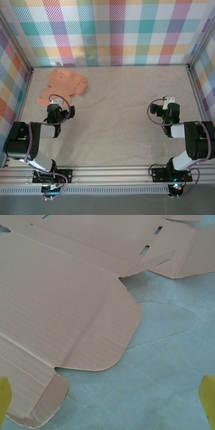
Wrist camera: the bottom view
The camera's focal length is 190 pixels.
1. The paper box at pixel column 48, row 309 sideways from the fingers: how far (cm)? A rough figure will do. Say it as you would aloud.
Left by five centimetres
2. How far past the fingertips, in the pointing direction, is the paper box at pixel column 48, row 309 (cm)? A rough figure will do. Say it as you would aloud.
Nine centimetres
